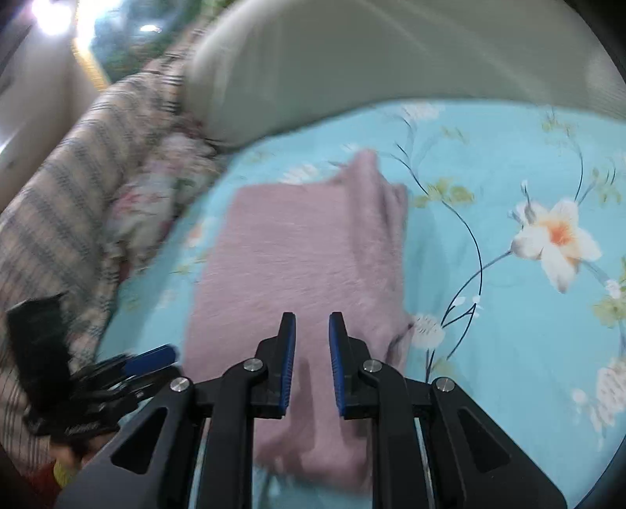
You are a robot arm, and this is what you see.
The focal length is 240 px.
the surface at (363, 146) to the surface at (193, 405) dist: 0.39 meters
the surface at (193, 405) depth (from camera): 0.06 meters
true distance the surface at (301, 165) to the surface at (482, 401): 0.42 meters
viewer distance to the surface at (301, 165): 0.40 meters
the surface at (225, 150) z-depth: 0.61 meters
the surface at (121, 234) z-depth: 0.48 meters
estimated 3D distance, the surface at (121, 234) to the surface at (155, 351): 0.48 meters
